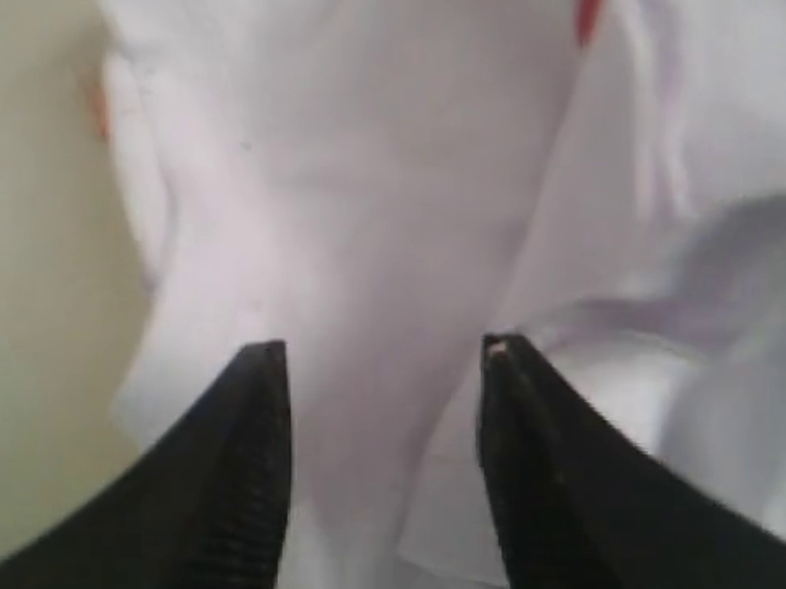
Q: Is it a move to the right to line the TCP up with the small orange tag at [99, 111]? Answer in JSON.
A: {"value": false}
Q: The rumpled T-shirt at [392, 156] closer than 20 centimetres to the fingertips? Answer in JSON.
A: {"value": true}
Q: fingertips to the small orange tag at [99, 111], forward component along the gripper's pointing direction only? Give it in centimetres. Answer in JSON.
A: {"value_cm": 13.4}
